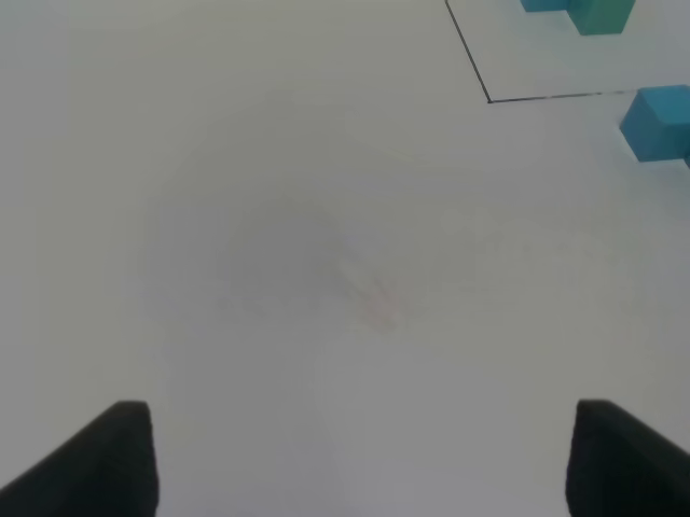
how far ahead of the gripper tips is the sky-blue cube along its axis
1. 1.12 metres 2. 0.66 metres 3. 0.39 metres 4. 0.23 metres
Answer: 3.
left/right distance from the fingertips to the sky-blue cube
1. right 0.23 metres 2. left 0.23 metres
Answer: 1.
